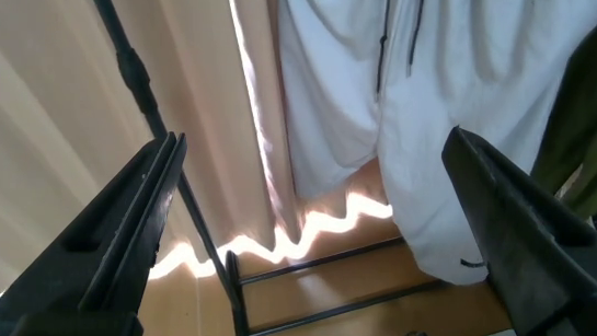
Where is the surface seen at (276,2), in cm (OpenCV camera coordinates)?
(-3.6, -26.7, 56.1)

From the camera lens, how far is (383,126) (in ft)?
1.84

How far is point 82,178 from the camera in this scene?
2.478ft

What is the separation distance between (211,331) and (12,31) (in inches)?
32.24

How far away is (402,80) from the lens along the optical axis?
1.648ft

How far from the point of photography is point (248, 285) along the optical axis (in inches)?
41.02

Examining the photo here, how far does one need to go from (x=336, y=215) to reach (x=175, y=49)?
0.69m

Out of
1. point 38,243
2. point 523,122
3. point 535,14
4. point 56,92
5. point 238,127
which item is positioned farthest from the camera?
point 38,243

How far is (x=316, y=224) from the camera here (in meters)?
1.14

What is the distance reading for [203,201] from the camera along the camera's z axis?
924 mm

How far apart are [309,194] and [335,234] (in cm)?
24.9

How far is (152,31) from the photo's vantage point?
1.921 ft

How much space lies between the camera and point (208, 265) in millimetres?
1092

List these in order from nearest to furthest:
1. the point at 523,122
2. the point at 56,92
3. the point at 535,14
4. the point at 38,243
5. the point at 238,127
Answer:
1. the point at 535,14
2. the point at 523,122
3. the point at 56,92
4. the point at 238,127
5. the point at 38,243

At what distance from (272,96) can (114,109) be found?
30.5 centimetres

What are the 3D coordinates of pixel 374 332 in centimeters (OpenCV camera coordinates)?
(19.4, 42.6, 93.6)

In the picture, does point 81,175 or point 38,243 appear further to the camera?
point 38,243

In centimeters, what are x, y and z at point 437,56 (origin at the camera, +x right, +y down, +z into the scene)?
(17.8, -14.4, 45.7)

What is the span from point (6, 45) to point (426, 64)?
0.61 metres

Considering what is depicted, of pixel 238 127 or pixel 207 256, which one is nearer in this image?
pixel 238 127

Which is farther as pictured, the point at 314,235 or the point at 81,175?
the point at 314,235

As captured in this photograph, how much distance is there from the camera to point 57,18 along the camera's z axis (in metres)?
0.52

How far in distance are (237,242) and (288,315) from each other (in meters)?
0.28
